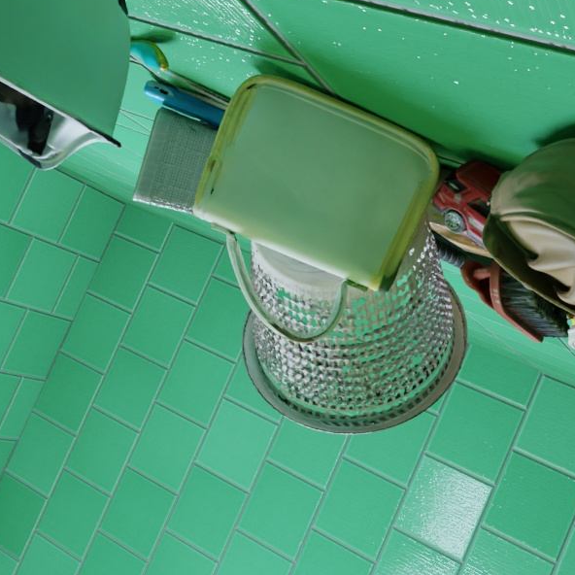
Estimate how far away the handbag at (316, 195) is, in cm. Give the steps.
Edges: (209, 153), (414, 237)
Real size ≈ 16.8 cm
Size in the image = √((414 − 209)² + (237 − 153)²) = 222 px
Focal length ≈ 890 px
Depth = focal length × real size / size in the image = 890 × 16.8 / 222 = 67.4 cm
